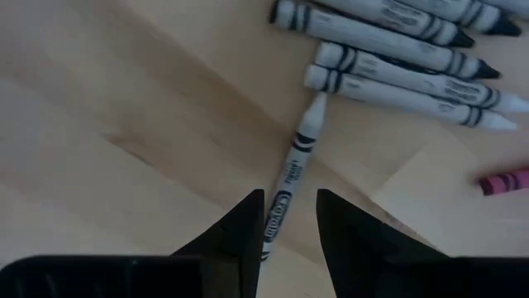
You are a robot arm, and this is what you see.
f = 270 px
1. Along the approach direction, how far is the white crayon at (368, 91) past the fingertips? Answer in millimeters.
7 mm
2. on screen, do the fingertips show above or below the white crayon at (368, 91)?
Below
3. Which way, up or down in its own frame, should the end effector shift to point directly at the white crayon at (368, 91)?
Up
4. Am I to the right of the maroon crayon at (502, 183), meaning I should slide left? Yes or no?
No
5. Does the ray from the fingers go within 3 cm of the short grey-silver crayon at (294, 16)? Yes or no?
No
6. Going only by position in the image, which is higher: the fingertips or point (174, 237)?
The fingertips
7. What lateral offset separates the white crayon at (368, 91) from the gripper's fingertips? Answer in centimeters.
2.7 cm right
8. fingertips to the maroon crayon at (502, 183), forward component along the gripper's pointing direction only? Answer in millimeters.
14 mm
